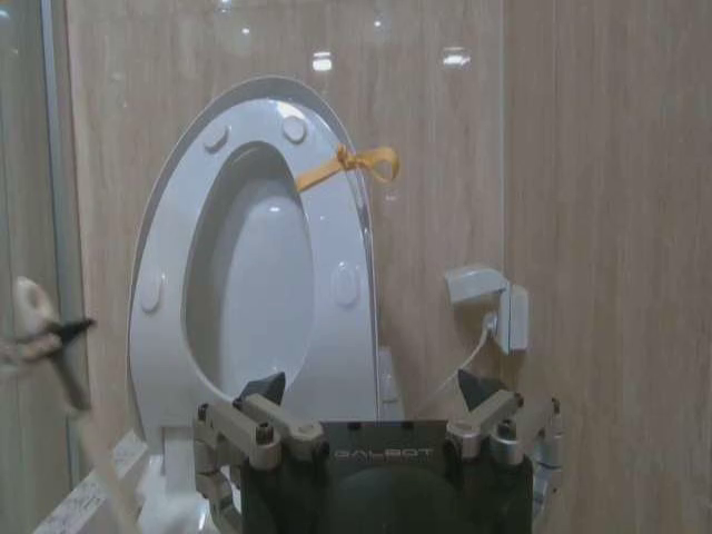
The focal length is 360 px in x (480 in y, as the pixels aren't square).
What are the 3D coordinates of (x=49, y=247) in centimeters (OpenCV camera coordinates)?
(-72.7, -5.2, 82.2)

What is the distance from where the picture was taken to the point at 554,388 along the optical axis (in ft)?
1.87

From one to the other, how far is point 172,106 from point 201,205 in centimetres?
43.4

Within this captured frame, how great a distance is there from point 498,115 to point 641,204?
0.51 metres

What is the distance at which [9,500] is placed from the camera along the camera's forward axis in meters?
0.77

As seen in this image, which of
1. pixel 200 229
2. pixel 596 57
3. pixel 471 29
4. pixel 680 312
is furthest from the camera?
pixel 471 29

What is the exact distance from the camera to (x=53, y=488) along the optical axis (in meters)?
0.84

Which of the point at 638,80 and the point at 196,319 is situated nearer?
the point at 638,80

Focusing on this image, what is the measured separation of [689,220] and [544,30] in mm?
408

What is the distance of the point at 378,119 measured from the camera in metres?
0.85

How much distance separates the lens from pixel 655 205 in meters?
0.35

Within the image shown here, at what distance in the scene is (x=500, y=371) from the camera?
0.83m

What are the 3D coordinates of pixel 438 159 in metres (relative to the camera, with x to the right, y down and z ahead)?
(0.180, -0.208, 0.851)

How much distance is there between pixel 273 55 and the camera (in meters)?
0.85

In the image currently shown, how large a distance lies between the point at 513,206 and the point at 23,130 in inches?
42.70

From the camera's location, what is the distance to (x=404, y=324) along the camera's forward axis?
860 millimetres

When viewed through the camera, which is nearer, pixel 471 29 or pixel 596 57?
pixel 596 57

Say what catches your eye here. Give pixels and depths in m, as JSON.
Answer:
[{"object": "lid", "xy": [250, 267], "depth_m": 0.609}]
